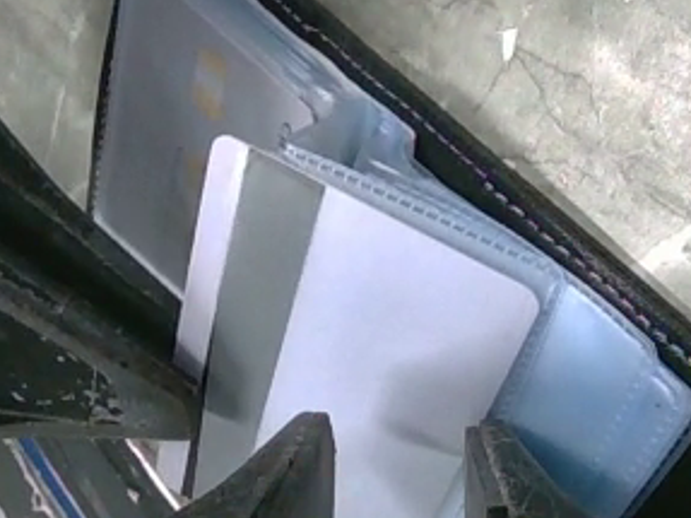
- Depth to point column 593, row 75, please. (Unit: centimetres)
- 12.4 cm
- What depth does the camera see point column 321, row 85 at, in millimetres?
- 155 mm
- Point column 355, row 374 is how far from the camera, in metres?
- 0.152 m
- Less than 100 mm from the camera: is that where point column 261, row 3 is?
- no
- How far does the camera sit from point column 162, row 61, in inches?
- 7.2 in
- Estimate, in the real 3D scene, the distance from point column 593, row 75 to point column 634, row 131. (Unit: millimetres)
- 9 mm
